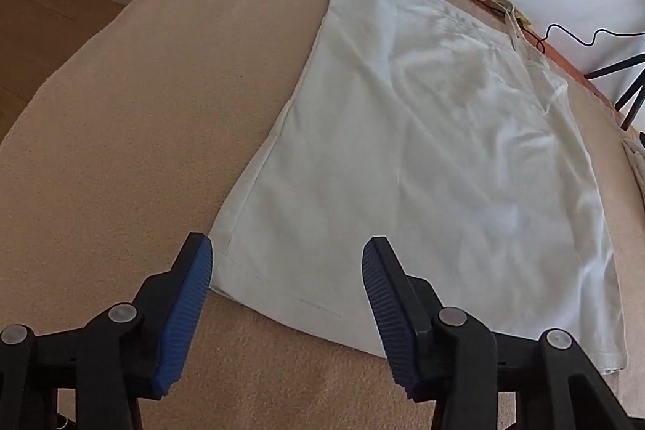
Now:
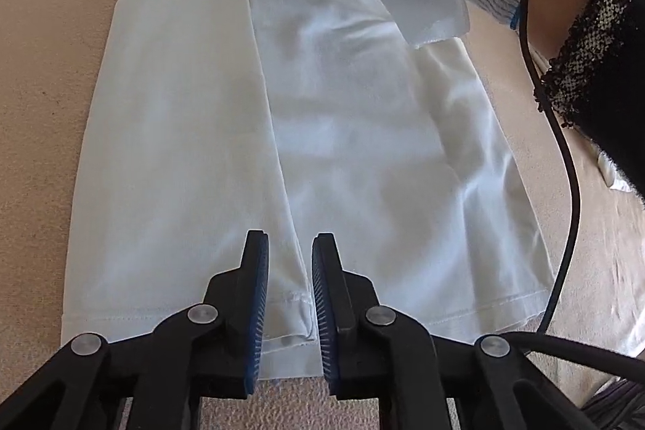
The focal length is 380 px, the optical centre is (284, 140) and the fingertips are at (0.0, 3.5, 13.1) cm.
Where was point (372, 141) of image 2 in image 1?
[535, 228]
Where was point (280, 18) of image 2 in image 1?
[483, 123]
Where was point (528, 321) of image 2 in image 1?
[606, 371]
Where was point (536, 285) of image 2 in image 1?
[615, 348]
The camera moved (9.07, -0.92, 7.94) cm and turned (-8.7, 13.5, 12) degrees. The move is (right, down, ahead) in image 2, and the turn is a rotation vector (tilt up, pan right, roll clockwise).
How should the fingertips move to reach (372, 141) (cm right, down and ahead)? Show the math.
Same point in image 1: (535, 228)
Lens distortion: too large to triangulate
Estimated depth ≈ 21.0 cm
Right of the camera = (x − centre x) × depth ÷ focal length = (372 − 284) × 21.0 ÷ 380 = 4.9 cm
Down from the camera = (y − centre y) × depth ÷ focal length = (141 − 140) × 21.0 ÷ 380 = 0.1 cm
Offset = (right, down, depth) − fingertips = (4.9, 0.1, 21.0) − (0.0, 3.5, 13.1) = (4.9, -3.4, 7.9) cm
Is that point where the fingertips would close? no
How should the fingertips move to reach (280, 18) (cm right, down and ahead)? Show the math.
Same point in image 1: (483, 123)
Lens distortion: too large to triangulate
Estimated depth ≈ 23.8 cm
Right of the camera ≈ -0.3 cm
Down from the camera ≈ -7.9 cm
Offset = (right, down, depth) − fingertips = (-0.3, -7.9, 23.8) − (0.0, 3.5, 13.1) = (-0.3, -11.4, 10.7) cm
Is that point where the fingertips would close? no
